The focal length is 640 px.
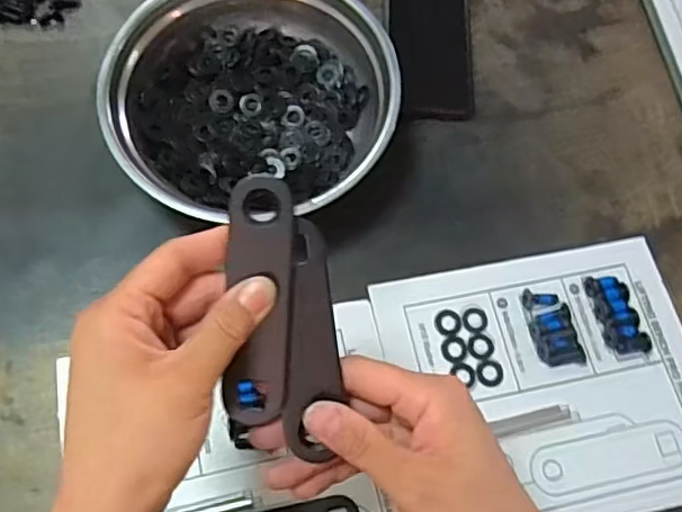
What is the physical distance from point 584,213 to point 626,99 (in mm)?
124

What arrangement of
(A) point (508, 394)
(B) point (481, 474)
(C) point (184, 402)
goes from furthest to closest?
(A) point (508, 394)
(B) point (481, 474)
(C) point (184, 402)

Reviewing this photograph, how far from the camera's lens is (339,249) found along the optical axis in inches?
19.30

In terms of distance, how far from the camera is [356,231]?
0.497m

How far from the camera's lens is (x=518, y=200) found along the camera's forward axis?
528 mm

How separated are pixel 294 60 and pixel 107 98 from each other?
0.520 ft

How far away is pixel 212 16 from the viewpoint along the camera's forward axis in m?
0.542

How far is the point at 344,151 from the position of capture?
0.514 metres

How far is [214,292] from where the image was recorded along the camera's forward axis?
29.4 cm

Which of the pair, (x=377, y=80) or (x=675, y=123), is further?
(x=675, y=123)

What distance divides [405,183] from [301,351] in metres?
0.257

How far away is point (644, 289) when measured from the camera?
19.57 inches

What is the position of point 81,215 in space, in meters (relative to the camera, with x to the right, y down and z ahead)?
(-0.202, -0.032, 0.501)

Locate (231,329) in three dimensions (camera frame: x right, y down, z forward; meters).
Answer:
(-0.046, 0.031, 0.274)

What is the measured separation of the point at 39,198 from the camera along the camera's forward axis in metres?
0.506

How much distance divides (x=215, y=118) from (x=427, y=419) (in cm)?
32.9

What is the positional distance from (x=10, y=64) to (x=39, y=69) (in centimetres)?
2.4

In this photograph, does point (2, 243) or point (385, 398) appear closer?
point (385, 398)

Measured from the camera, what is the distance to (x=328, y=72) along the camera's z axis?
537 mm

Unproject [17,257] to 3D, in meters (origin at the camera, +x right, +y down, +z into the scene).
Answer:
(-0.244, 0.001, 0.488)

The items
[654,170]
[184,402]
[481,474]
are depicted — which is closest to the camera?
[184,402]

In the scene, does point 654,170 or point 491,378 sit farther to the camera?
point 654,170

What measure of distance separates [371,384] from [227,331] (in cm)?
7.3
